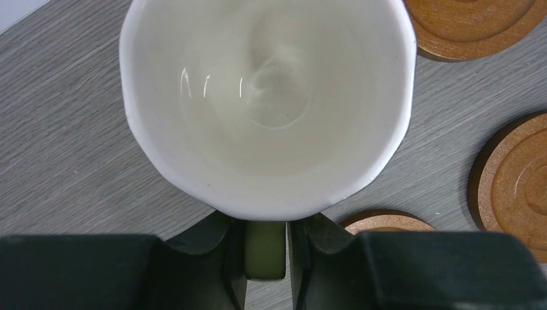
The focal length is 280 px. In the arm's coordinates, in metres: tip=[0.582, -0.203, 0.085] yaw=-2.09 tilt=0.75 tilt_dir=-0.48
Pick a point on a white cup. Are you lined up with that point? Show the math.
White cup: pixel (268, 82)
Where the gripper would land, going straight down: (268, 190)
Offset right in the picture ≈ 0.002 m
Offset up in the picture ≈ 0.052 m
Picture right, in the arm's axes = (cos(yaw), sin(yaw)) = (cos(-2.09), sin(-2.09)) = (-0.496, -0.868)
Picture up, in the arm's axes = (-sin(yaw), cos(yaw)) = (0.868, -0.496)
Move = offset right × picture right + offset up × picture up = 0.002 × (-0.496, -0.868) + 0.052 × (0.868, -0.496) = (0.044, -0.028) m
Target = tip + move = (0.582, -0.203) + (0.044, -0.028) = (0.626, -0.231) m
Distance to move = √(0.044² + (-0.028)²) = 0.052 m
Lined up (within 0.02 m)? 0.052 ≥ 0.02, so no
